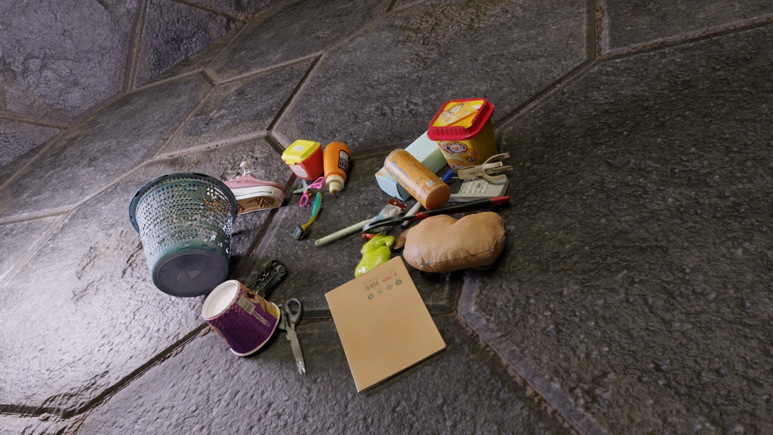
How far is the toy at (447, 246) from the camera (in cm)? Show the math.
Edges: (403, 245), (505, 238)
Actual span across the view: about 17.4 cm
Span in the image = sqrt((505 - 403)^2 + (245 - 238)^2) = 102 px
Focal length: about 550 px
Distance from the camera = focal length * actual span / span in the image = 550 * 17.4 / 102 = 93.8 cm
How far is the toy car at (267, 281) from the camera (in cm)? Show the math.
Edges: (283, 261), (256, 293)
Actual span across the view: about 8.0 cm
Span in the image = sqrt((283 - 256)^2 + (293 - 261)^2) = 42 px
Distance from the camera = focal length * actual span / span in the image = 550 * 8.0 / 42 = 104.8 cm
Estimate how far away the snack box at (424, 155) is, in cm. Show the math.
Edges: (383, 191), (438, 145)
Actual span across the view: about 15.0 cm
Span in the image = sqrt((438 - 383)^2 + (191 - 145)^2) = 72 px
Distance from the camera = focal length * actual span / span in the image = 550 * 15.0 / 72 = 114.6 cm
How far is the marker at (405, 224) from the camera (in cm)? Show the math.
Edges: (453, 170), (400, 226)
Actual span across the view: about 14.8 cm
Span in the image = sqrt((453 - 400)^2 + (226 - 170)^2) = 77 px
Distance from the camera = focal length * actual span / span in the image = 550 * 14.8 / 77 = 105.7 cm
